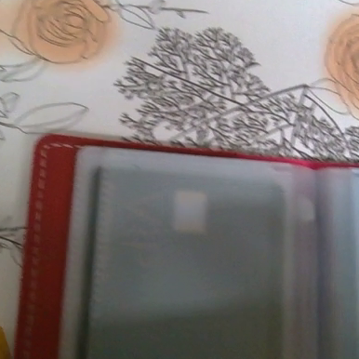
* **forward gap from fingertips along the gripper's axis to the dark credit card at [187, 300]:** 1.1 centimetres
